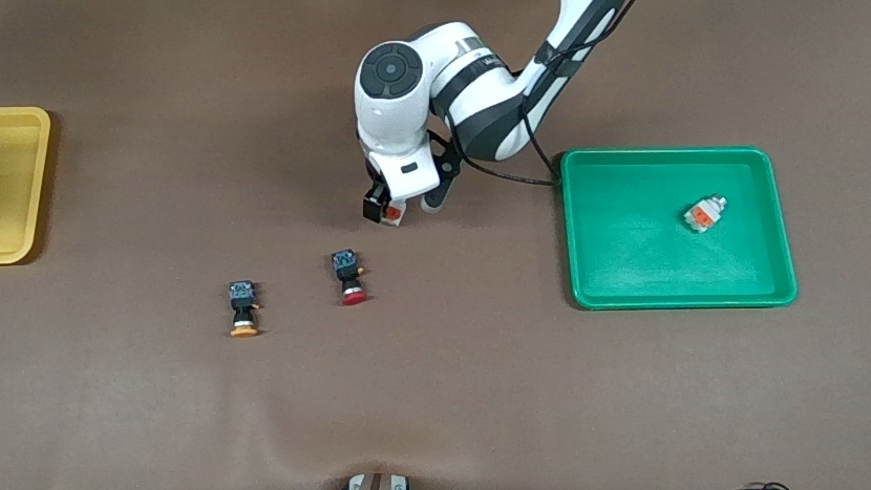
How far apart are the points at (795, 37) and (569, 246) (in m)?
0.576
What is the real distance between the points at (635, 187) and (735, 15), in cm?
38.7
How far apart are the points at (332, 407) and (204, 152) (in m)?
0.454
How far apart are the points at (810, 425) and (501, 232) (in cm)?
50.9
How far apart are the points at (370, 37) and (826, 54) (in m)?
0.789
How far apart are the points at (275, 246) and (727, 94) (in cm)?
79.8
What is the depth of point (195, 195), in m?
1.114
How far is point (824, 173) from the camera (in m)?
1.108
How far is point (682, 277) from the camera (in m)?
1.057
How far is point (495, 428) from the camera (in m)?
0.981
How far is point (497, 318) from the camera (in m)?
1.036
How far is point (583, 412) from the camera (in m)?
0.988
